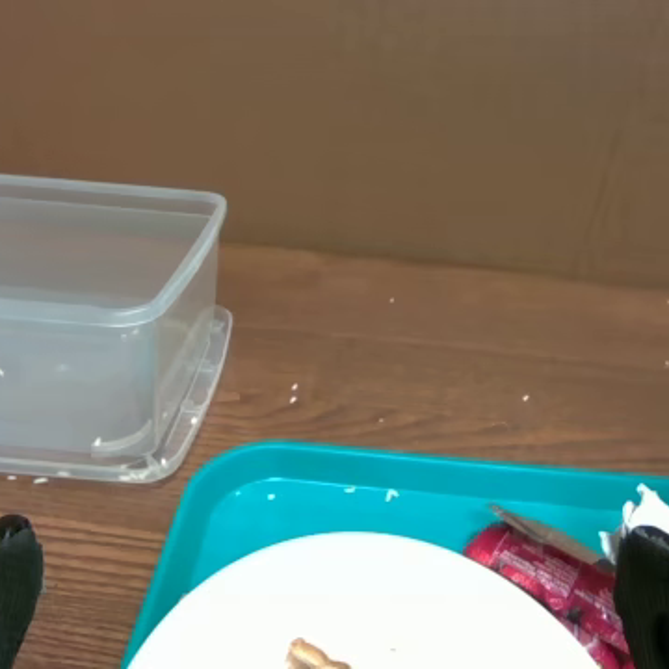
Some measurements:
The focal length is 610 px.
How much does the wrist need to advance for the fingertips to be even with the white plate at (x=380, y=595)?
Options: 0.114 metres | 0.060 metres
0.114 metres

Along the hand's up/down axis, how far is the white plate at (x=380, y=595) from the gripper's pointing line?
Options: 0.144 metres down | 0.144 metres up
0.144 metres down

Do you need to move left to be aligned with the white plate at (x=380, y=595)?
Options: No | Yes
No

